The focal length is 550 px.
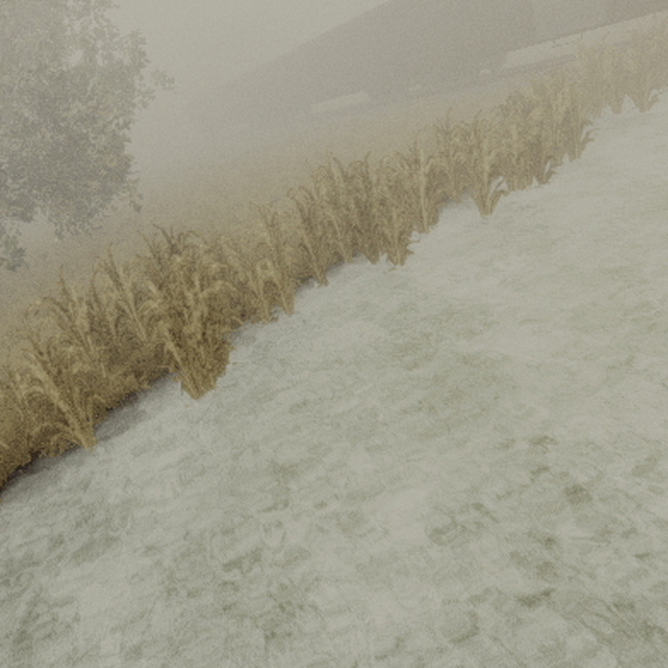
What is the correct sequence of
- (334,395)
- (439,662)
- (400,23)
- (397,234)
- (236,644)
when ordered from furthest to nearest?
(400,23) → (397,234) → (334,395) → (236,644) → (439,662)

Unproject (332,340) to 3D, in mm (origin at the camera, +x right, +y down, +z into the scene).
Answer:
(-77, 68, 8405)

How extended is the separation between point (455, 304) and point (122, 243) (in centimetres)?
1285

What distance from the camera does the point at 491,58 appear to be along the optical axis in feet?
81.5

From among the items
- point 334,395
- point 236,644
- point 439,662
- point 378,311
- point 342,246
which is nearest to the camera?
point 439,662

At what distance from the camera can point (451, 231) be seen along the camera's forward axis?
11.0 m

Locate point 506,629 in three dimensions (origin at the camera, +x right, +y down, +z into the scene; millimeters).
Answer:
(1166, 2047, 4274)

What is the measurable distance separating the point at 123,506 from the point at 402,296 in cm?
528

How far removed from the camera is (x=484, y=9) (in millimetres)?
21900

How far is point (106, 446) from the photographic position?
23.6 feet

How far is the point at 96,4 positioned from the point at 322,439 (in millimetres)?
18092

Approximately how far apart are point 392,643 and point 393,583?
491mm

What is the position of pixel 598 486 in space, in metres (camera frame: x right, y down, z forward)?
(2.21, 1.26, 5.19)

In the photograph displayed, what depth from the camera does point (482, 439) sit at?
19.6 ft

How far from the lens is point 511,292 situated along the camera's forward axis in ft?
27.8

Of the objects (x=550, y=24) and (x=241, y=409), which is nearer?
(x=241, y=409)

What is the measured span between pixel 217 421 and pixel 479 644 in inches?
160

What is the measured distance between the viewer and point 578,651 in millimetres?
4060

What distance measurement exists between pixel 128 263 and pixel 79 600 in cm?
546

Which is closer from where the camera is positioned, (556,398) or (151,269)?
(556,398)

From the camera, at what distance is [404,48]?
87.2ft

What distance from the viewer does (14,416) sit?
7490mm

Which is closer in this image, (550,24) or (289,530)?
(289,530)
